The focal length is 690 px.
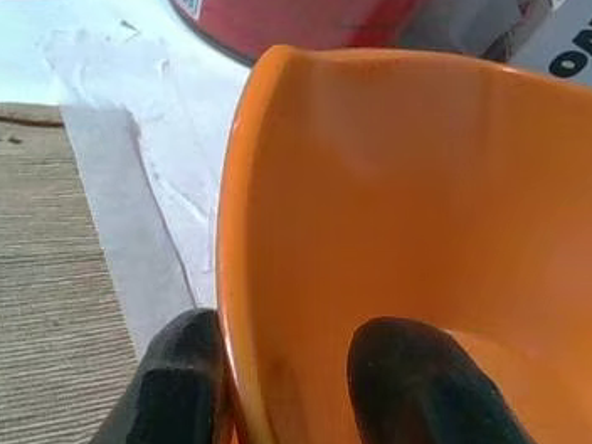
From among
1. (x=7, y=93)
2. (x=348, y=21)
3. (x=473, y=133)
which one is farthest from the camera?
(x=348, y=21)

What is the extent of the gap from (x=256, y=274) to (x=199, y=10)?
0.640 feet

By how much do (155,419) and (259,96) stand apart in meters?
0.067

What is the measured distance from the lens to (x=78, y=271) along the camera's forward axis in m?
0.181

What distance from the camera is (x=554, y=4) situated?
281 mm

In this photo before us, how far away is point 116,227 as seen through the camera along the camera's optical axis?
19.6 centimetres

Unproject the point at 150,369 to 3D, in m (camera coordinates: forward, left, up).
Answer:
(0.079, 0.017, -0.017)

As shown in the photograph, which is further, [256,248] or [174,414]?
[256,248]

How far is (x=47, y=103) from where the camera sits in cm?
22.1

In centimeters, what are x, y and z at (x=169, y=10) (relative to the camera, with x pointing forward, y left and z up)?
(27.8, 5.1, 8.4)

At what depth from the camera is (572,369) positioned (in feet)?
0.663

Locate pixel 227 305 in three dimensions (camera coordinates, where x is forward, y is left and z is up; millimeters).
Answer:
(91, 9, -11)

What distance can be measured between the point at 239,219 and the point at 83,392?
83mm

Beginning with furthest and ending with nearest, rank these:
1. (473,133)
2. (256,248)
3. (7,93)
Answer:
(7,93), (473,133), (256,248)

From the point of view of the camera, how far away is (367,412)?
88mm

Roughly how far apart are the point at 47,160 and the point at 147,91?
5.3 cm

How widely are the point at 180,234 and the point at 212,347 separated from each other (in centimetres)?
11.9

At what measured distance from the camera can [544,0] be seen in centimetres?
28.1

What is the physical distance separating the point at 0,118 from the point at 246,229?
14.1 cm

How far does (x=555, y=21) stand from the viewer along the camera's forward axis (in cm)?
28.5

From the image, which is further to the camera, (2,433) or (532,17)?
(532,17)

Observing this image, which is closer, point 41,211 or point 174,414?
point 174,414

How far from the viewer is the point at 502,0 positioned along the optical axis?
0.288 m
